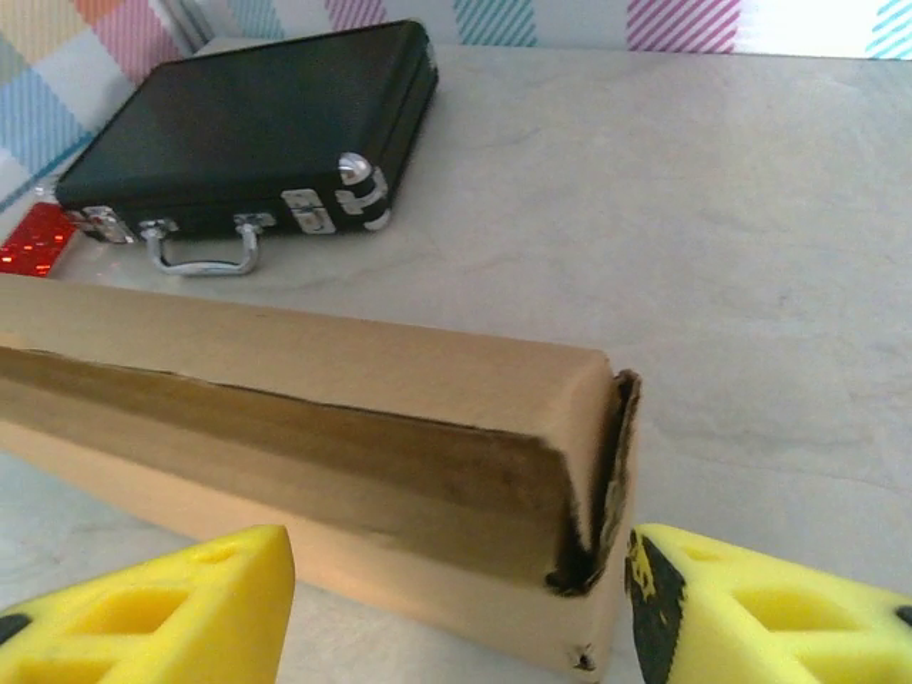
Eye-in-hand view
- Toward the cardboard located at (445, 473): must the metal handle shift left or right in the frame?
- Right.
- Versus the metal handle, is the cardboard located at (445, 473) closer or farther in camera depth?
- Closer.
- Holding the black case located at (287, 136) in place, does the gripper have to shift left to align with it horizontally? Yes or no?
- Yes.
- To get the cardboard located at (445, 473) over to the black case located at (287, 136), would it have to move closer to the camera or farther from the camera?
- Farther.
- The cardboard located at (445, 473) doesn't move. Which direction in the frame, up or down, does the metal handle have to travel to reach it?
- Down.
